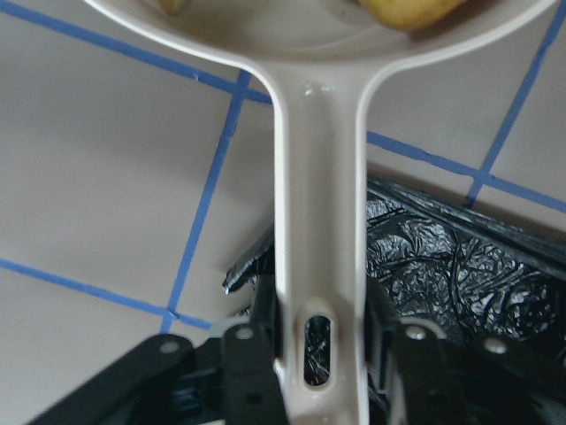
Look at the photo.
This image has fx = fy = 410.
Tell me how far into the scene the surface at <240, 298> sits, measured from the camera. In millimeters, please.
405
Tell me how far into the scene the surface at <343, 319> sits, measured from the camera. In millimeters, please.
142
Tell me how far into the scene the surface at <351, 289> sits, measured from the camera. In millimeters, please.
141
